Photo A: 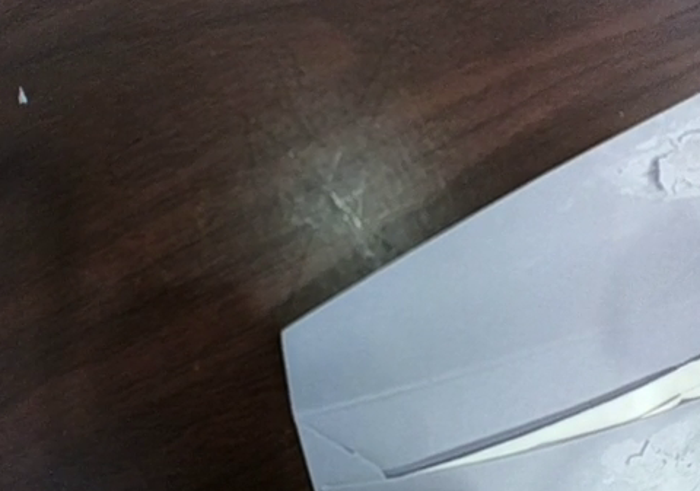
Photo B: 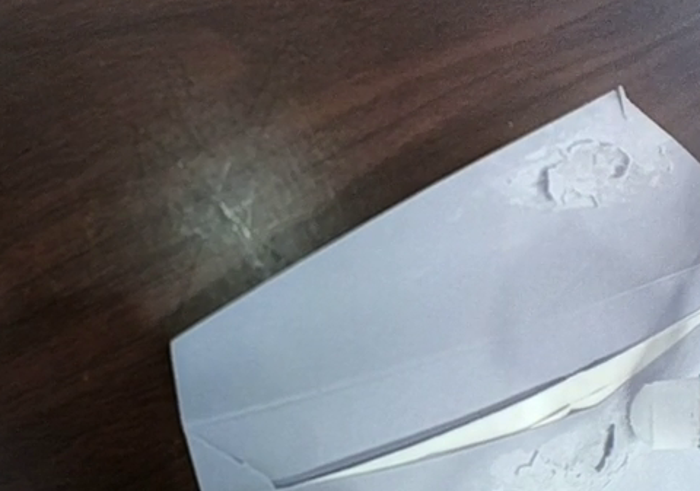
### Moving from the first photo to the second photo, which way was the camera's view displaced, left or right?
right

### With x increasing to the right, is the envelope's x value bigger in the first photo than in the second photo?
yes

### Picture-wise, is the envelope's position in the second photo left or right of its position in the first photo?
left

